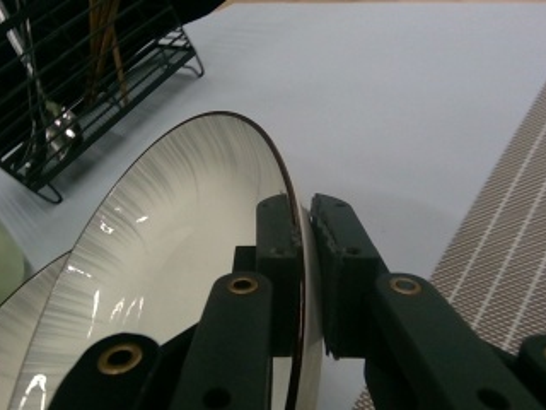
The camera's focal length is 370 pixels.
distance camera to pixel (x=323, y=383) - 164mm
distance camera to pixel (x=260, y=99) - 326mm
distance camera to pixel (x=314, y=181) - 243mm
distance camera to pixel (x=476, y=137) - 223mm
distance camera to pixel (x=413, y=216) - 203mm
